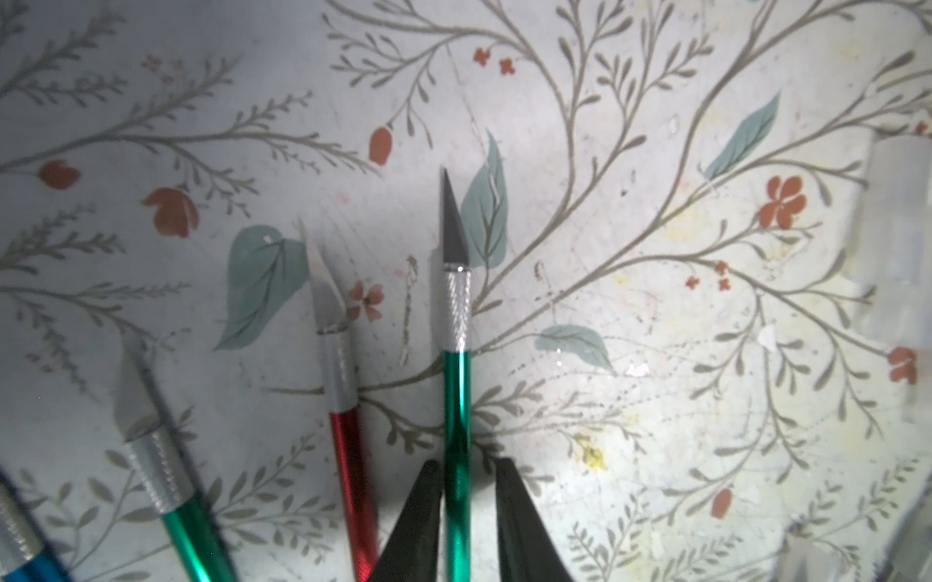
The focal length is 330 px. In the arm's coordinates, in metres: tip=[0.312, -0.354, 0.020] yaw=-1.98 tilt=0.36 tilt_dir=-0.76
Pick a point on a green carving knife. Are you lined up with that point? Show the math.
Green carving knife: pixel (160, 469)
Going straight down, the gripper lands at: (465, 474)
Error right in the image ≈ -0.079 m
Error up in the image ≈ 0.009 m
Image right, in the arm's axes = (cos(yaw), sin(yaw)) = (cos(-1.98), sin(-1.98)) = (-0.398, -0.917)
Image up, in the arm's axes = (-sin(yaw), cos(yaw)) = (0.917, -0.398)
Move = error right × image right + error up × image up = -0.079 × (-0.398, -0.917) + 0.009 × (0.917, -0.398) = (0.040, 0.069) m
New position = tip + move = (0.312, -0.354) + (0.040, 0.069) = (0.352, -0.285) m
Length of the move = √(0.040² + 0.069²) = 0.080 m
Lined up (within 0.02 m)? 0.080 ≥ 0.02, so no
